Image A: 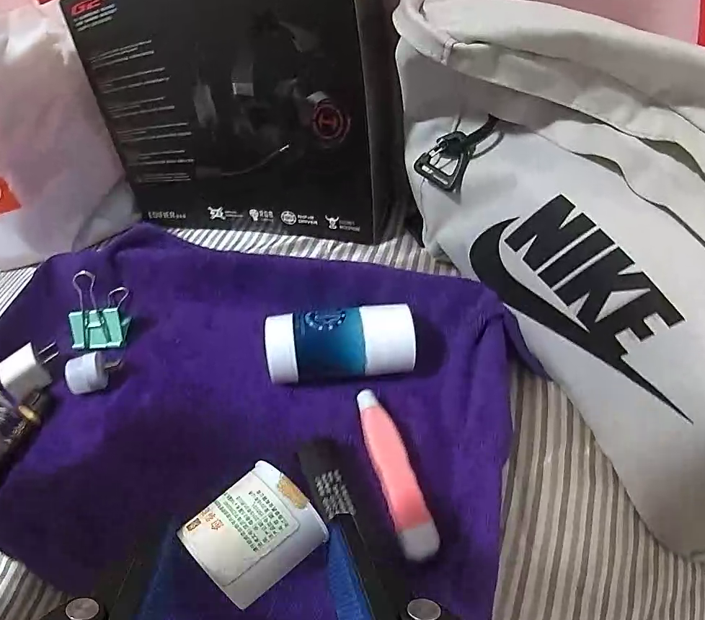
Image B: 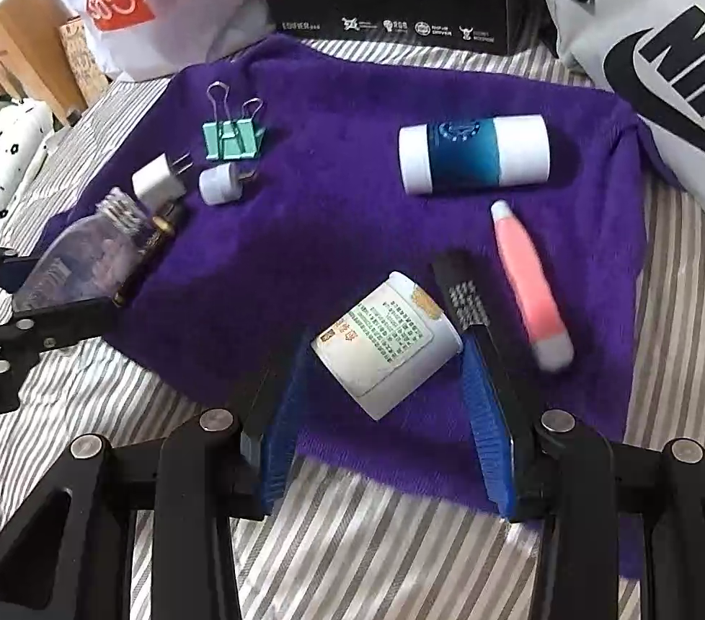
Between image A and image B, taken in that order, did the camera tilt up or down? Down
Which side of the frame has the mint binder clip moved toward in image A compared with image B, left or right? Left
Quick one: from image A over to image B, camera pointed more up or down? Down
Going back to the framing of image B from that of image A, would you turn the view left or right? Left
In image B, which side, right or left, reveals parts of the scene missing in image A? Left
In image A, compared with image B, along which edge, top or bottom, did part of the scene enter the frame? Top
